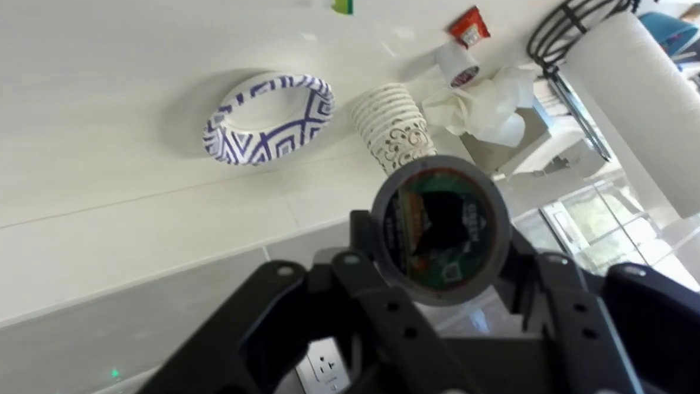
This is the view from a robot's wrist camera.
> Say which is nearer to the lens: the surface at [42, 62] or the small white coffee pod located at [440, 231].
the small white coffee pod located at [440, 231]
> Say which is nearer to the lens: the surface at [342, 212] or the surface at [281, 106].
the surface at [281, 106]
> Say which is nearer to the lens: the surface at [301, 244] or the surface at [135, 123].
the surface at [135, 123]
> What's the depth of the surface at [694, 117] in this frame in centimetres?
53.5 cm
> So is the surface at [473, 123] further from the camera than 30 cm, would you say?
yes
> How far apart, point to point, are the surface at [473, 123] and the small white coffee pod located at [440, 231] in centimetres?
53.2 cm
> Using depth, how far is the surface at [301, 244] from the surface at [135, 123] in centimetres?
25.8 cm
